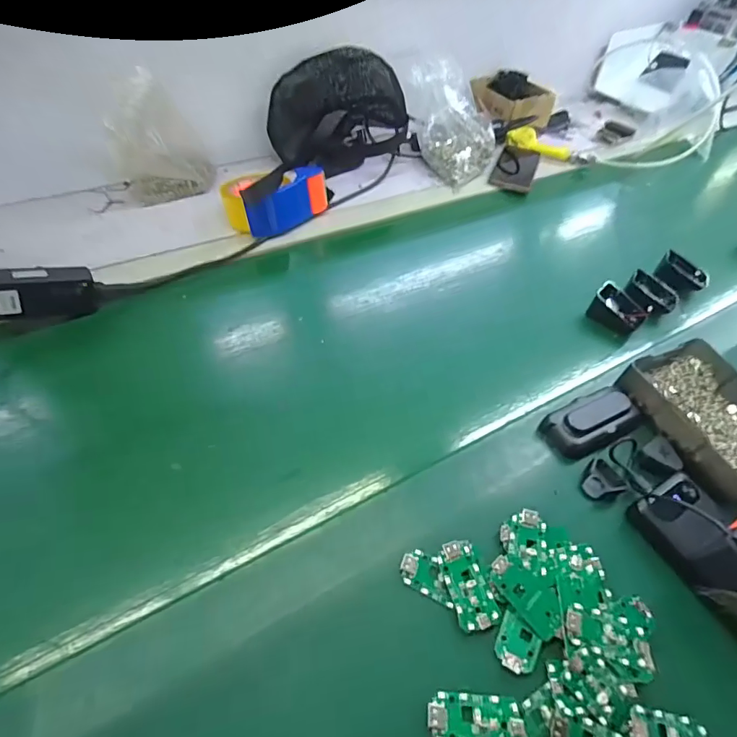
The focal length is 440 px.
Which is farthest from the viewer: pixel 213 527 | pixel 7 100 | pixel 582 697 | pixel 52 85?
pixel 213 527

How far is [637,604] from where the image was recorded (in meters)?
0.356

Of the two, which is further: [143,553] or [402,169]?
[402,169]

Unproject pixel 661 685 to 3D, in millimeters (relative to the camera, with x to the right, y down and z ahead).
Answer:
(221, 239, 330)

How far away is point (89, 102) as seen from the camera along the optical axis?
0.706 meters

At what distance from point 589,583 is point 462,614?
10.8 centimetres

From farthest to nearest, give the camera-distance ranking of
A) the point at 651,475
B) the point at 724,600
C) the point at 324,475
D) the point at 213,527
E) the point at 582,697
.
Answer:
the point at 324,475 > the point at 213,527 > the point at 651,475 > the point at 724,600 > the point at 582,697

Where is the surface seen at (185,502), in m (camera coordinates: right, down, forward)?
(-0.331, 0.242, 0.790)

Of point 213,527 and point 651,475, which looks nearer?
point 651,475

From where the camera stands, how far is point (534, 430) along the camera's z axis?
46.8 centimetres

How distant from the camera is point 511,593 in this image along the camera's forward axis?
0.348 metres

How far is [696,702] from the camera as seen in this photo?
1.067 feet

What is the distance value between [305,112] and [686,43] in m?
0.990

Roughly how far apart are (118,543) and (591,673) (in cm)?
62.4

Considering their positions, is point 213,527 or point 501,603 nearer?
point 501,603

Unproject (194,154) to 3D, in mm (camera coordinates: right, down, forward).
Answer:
(-286, -353, 719)

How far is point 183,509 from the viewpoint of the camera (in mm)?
778

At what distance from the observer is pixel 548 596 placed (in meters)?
0.348

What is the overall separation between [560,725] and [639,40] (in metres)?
1.433

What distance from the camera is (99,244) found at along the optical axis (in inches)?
22.74

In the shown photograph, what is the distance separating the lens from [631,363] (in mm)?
471

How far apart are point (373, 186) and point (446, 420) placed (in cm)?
59.4

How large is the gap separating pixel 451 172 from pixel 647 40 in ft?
2.627
